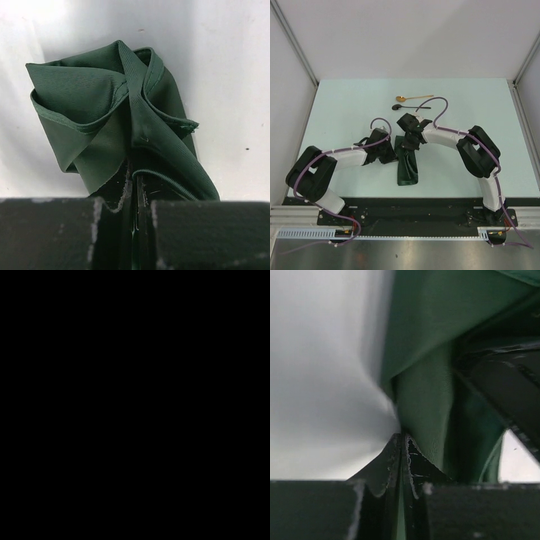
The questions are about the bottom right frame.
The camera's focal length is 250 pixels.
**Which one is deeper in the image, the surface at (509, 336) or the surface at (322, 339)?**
The surface at (509, 336)

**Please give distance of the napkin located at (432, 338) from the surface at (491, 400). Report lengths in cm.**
Approx. 4.3 cm

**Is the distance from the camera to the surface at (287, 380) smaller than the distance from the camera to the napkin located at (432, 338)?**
Yes

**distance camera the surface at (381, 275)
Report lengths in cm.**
Approx. 10.6 cm

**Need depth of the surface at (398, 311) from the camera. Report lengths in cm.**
Approx. 11.5 cm

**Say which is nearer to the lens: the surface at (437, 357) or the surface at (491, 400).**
The surface at (491, 400)

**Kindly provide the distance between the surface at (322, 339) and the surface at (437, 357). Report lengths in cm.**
Approx. 6.0 cm

